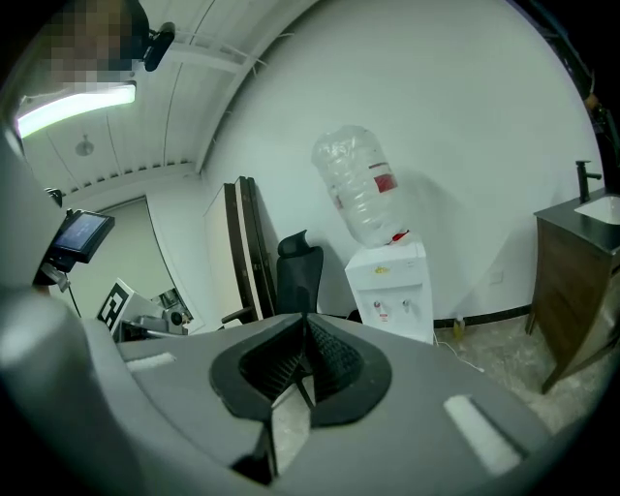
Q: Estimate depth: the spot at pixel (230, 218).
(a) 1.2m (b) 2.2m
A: a
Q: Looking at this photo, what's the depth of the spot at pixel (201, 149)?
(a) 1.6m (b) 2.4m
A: a
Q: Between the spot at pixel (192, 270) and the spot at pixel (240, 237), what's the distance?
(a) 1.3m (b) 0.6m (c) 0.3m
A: a
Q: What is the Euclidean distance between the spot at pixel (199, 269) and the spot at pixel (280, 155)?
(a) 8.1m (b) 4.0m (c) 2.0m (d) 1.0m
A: c
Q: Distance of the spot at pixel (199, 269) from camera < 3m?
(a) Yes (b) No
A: a
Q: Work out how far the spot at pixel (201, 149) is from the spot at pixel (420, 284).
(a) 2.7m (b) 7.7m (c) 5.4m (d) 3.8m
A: a
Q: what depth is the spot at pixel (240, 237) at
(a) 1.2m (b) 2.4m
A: a
